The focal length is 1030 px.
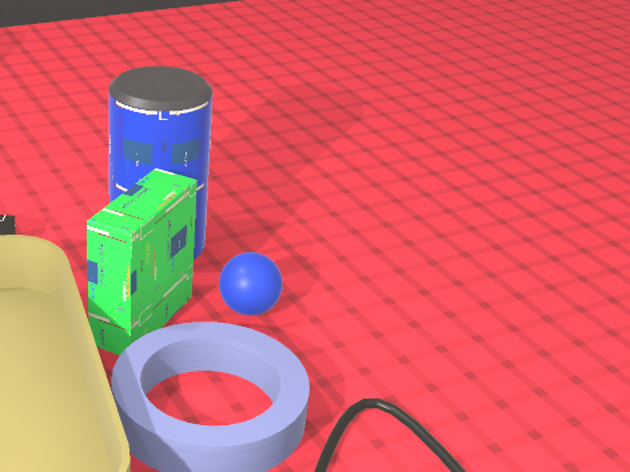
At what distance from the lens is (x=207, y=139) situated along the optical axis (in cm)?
66.0

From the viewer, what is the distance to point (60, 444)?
527 millimetres

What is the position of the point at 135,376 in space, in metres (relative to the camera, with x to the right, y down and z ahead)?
(-0.096, 0.076, 0.549)

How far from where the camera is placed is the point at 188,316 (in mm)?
643

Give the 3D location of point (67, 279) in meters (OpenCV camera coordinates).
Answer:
(-0.146, 0.025, 0.598)

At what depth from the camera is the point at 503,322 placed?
0.68m

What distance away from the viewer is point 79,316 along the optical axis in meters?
0.57

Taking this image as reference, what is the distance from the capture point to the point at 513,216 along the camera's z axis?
2.623 ft

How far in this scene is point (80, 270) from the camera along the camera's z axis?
67.6 centimetres

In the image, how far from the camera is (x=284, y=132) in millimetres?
893

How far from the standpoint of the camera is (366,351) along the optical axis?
0.63 metres
